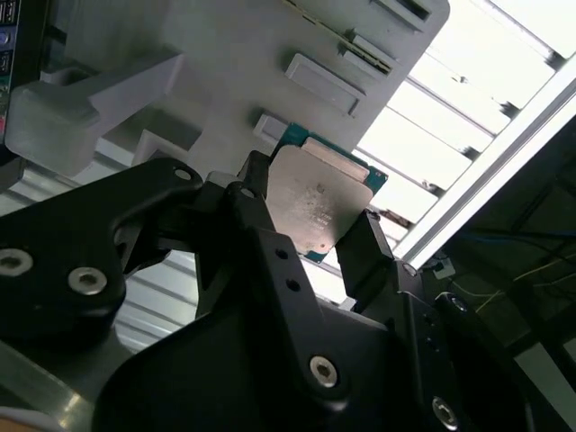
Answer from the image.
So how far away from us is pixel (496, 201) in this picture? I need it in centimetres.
Approx. 117.5 centimetres.
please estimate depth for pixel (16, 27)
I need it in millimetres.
Approx. 233 millimetres.
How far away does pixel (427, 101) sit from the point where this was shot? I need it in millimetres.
Approx. 264 millimetres.
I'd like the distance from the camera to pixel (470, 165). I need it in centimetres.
Approx. 28.8 centimetres.
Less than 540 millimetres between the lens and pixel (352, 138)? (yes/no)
Yes.
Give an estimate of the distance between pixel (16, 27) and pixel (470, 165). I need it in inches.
Approx. 13.5 inches.
